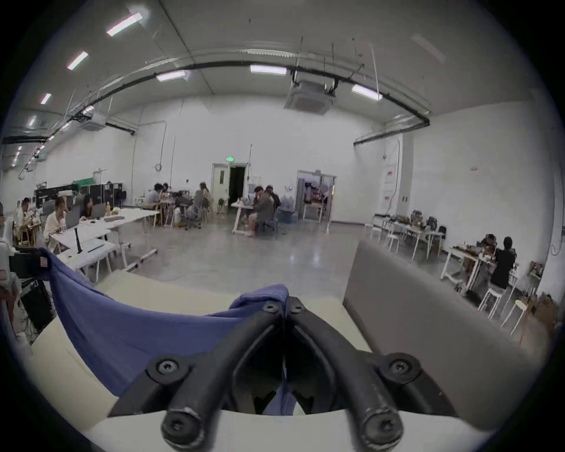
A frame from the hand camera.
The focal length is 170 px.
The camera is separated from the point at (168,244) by 115 inches.
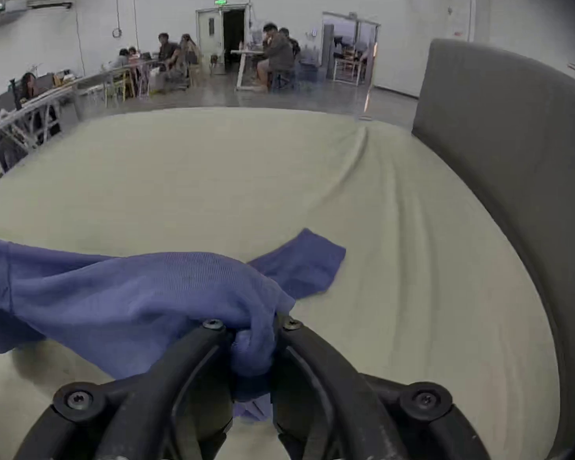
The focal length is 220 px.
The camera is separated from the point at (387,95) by 209 inches.
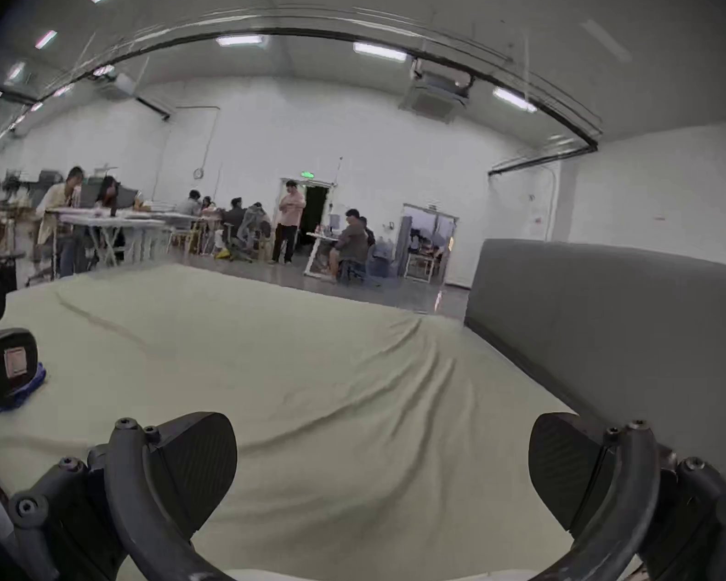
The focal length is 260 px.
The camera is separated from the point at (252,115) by 243 inches.
